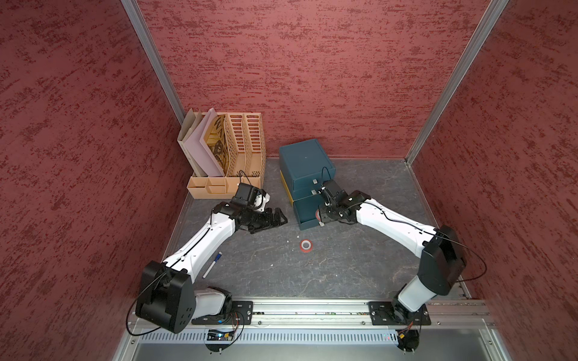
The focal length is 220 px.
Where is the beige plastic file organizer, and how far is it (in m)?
(242, 162), 1.195 m
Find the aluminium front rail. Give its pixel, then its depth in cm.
(269, 313), 76.5 cm
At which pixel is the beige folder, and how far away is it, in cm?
(197, 171), 101.0 cm
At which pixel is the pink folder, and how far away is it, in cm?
(205, 166), 100.7 cm
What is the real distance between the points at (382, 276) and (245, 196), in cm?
61.1
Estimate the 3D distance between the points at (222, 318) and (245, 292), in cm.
13.0
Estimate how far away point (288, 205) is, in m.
1.036
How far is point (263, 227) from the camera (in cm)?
72.9
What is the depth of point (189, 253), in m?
0.461
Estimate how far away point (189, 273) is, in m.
0.430
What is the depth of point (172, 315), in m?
0.406
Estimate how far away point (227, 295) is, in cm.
65.6
